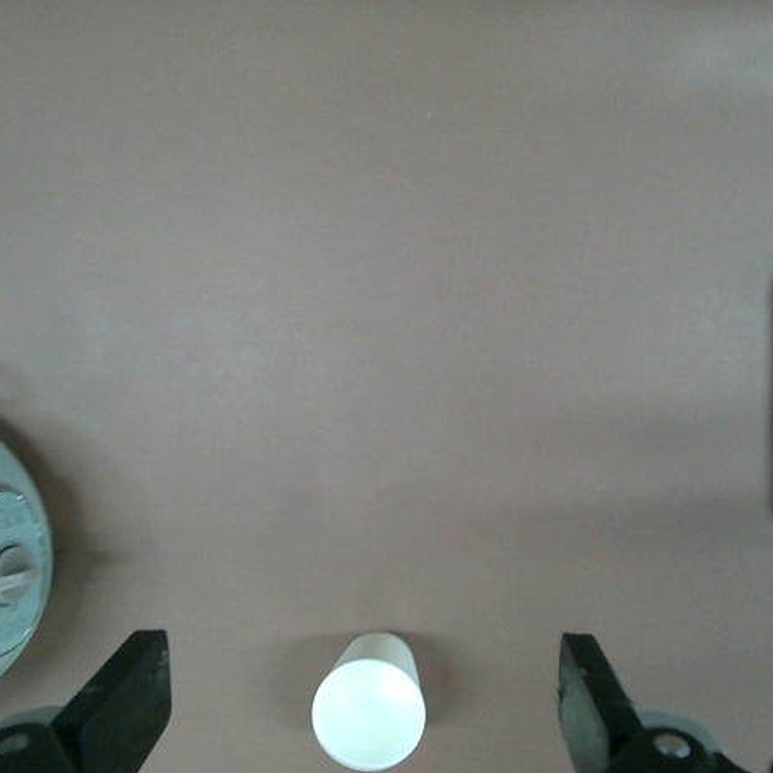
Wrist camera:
- How far ahead, along the approach direction, is the cup at (370, 702) from the gripper fingers in millimetres? Reply in plain English.
- The approach depth from the fingertips to the cup at (370, 702) is about 267 millimetres.
- vertical gripper-frame offset to the cup at (370, 702) in millimetres? Reply in plain English.
- In end-effector coordinates, the vertical delta from the gripper's pointing axis to the cup at (370, 702) is 152 millimetres down.
